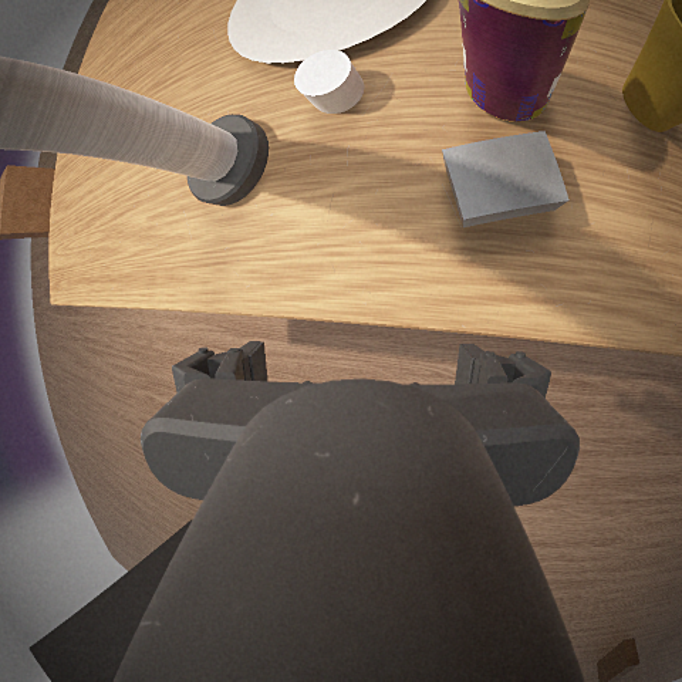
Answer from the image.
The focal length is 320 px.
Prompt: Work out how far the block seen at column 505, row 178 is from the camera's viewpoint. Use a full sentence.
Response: From the lens, the block seen at column 505, row 178 is about 160 millimetres away.

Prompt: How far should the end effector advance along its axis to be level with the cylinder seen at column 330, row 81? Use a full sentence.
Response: Only counting the approach direction, the cylinder seen at column 330, row 81 is forward of the fingertip plane by 91 millimetres.

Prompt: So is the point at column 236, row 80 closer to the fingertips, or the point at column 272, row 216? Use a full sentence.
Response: In the comparison of the point at column 236, row 80 and the point at column 272, row 216, the gripper's nearest is the point at column 272, row 216.

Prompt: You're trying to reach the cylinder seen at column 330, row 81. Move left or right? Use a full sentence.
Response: To grasp the cylinder seen at column 330, row 81, the jaws have to slide left.

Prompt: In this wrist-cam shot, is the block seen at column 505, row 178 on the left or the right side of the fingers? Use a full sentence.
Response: Compared with the jaws, the block seen at column 505, row 178 is off to the right.

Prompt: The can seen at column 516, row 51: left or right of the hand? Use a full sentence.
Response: With respect to the fingers, the can seen at column 516, row 51 is located on the right.

